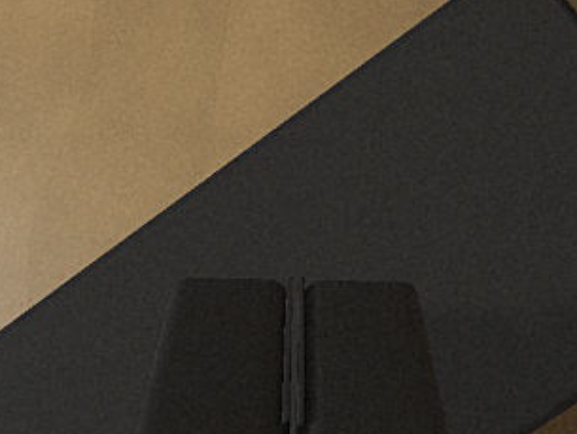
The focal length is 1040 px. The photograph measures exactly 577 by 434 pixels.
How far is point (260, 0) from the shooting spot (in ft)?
0.725

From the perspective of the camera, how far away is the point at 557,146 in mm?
192

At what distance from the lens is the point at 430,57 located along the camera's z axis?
200 mm

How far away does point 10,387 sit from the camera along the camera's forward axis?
219 mm

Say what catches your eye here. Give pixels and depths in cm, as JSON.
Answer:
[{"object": "phone", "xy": [386, 184], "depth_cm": 20.0}]

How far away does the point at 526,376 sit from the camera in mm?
189
